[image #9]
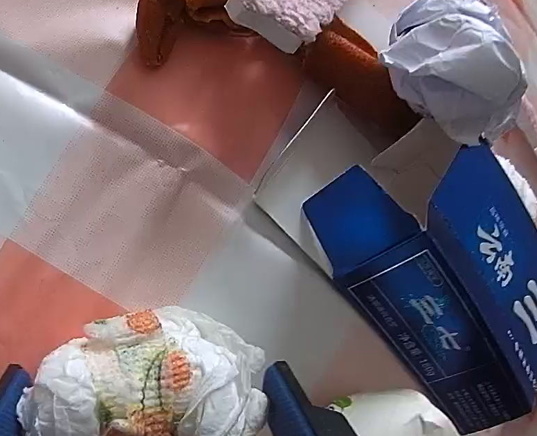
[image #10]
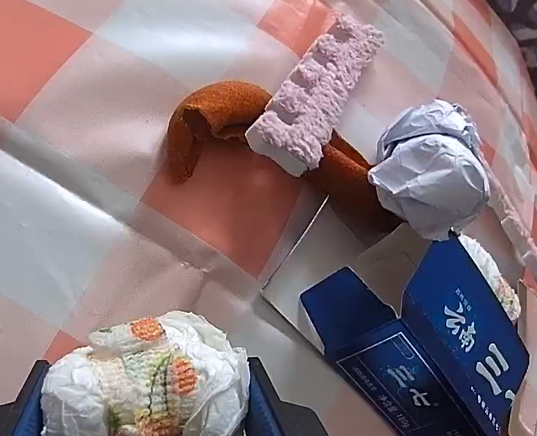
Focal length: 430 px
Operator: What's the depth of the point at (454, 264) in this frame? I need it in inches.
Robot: 7in
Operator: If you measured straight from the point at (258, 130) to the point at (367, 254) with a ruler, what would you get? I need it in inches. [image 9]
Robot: 2in
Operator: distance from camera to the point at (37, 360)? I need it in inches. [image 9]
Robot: 4in
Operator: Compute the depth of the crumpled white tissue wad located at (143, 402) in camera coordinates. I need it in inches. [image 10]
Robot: 3in
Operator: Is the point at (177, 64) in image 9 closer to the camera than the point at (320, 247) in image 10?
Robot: Yes
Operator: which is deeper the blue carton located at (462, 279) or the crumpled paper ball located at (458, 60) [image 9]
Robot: The blue carton
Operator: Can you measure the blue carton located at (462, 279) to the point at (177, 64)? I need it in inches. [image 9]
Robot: 5in
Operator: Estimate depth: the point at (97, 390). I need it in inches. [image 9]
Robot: 3in
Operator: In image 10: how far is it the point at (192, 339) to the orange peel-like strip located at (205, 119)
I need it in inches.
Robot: 3in
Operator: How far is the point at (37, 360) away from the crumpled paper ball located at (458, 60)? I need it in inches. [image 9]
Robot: 6in
